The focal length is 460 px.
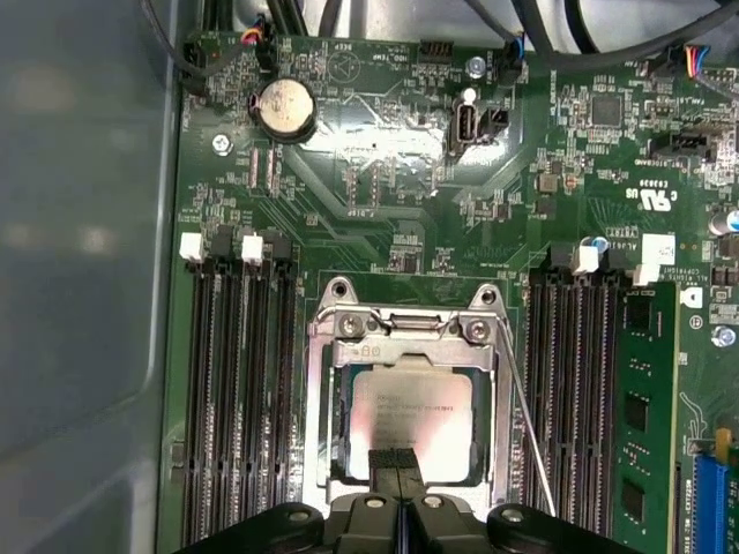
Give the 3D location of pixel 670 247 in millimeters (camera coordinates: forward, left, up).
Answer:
(176, -117, 13)

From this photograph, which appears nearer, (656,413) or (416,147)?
(656,413)

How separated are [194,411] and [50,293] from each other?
0.245 ft

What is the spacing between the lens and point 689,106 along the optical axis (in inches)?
6.99

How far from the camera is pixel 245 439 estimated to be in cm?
16.6

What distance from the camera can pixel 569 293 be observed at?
0.168 m

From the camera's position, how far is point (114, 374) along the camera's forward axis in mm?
138

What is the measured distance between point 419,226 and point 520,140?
5.1 centimetres

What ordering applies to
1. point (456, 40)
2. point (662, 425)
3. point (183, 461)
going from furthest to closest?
1. point (456, 40)
2. point (183, 461)
3. point (662, 425)

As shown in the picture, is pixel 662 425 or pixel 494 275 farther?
pixel 494 275

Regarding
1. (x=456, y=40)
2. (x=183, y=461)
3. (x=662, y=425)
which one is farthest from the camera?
(x=456, y=40)

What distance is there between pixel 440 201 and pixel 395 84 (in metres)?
0.048

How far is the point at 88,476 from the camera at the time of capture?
0.413ft

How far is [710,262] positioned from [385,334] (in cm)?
13.0

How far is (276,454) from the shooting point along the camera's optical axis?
16.6 centimetres

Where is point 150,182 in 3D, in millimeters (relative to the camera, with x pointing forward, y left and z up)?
(155, 74, 34)

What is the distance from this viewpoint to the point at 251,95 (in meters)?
0.166

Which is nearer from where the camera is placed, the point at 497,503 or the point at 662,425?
the point at 662,425

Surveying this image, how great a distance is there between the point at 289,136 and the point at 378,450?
11.6 cm

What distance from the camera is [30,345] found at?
100 millimetres

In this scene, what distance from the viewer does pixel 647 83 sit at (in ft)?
0.581

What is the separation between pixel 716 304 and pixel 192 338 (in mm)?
199

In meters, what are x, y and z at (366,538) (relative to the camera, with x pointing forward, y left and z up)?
(0.091, 0.000, -0.052)
